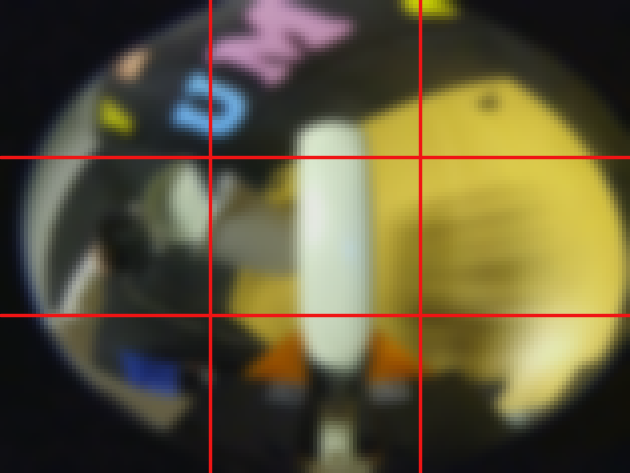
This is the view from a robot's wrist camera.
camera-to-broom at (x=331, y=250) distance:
3 in
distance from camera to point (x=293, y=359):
3 in
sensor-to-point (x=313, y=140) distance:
4 in
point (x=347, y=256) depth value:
3 in
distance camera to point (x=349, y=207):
3 in
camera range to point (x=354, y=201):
3 in
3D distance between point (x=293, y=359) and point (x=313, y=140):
5 in
